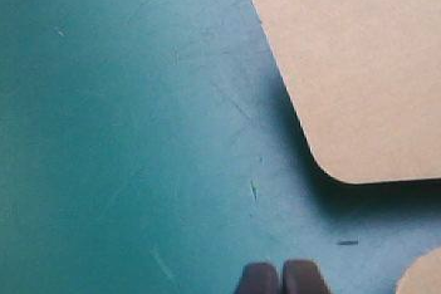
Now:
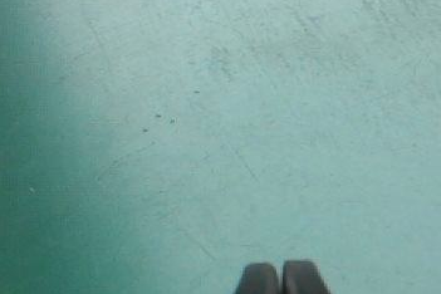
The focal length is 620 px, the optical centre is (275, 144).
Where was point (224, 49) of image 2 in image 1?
out of view
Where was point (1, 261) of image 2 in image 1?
[44, 112]
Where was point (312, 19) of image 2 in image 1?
out of view
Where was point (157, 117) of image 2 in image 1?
out of view
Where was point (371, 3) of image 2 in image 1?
out of view
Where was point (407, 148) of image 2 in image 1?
out of view
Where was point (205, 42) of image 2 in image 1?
out of view
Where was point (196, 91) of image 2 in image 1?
out of view
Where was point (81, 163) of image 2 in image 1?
[107, 5]
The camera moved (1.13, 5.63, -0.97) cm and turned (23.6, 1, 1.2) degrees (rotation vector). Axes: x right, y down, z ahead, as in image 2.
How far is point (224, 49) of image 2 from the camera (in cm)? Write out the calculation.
In image 1: out of view, so can't triangulate
Depth by eye: about 40.9 cm
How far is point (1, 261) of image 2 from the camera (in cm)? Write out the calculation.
In image 1: (44, 112)
Lens distortion: small
Corrected for the turn = (44, 112) rotated by (-23.6, -1, -1.2) degrees = (17, 384)
Disparity in y = 384 - 261 = 123 px
Pixels from centre = 384 - 144 = 240 px
Depth = (focal length * move down - pixels from centre * move ahead) / disparity = (620 * 5.63 - 240 * (-0.97)) / 123 = (3490.6 - (-232.8)) / 123 = 3723.4 / 123 = 30.3 cm
